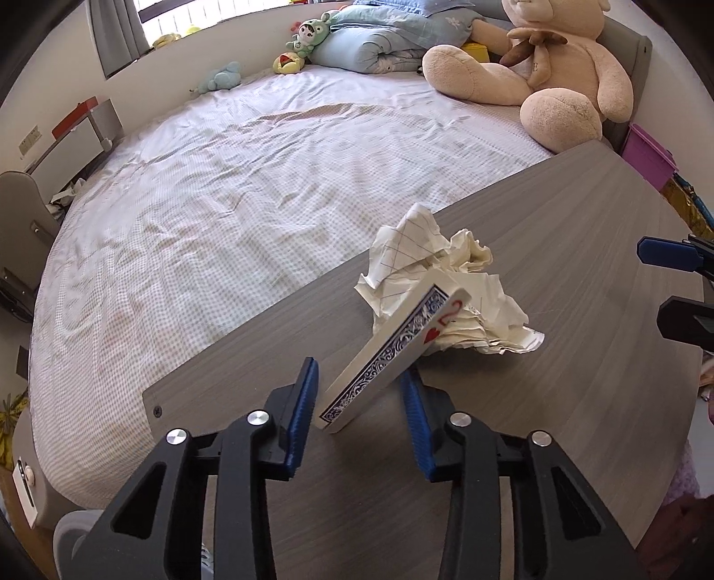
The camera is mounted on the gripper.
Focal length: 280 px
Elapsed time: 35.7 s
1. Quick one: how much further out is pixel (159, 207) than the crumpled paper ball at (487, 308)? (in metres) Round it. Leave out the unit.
0.27
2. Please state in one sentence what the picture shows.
A dark two-jawed gripper is positioned at a playing-card box beside crumpled paper on a grey wood-grain table, with a bed behind it.
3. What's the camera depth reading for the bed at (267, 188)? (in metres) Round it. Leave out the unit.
0.38
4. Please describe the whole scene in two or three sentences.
The view is of a bedroom, with a grey wood-grain table in the foreground and a bed with a pale checked cover behind it. On the table, a playing-card box is positioned at the jaws of a dark gripper, next to crumpled paper. A large teddy bear, smaller soft toys and folded bedding are at the far side of the bed.
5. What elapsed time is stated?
The stated elapsed time is 35.7 s.
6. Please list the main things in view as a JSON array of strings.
["gripper", "playing-card box", "crumpled paper", "grey wood-grain table", "bed", "large teddy bear", "small soft toys", "folded bedding", "grey curtain", "window", "purple container"]
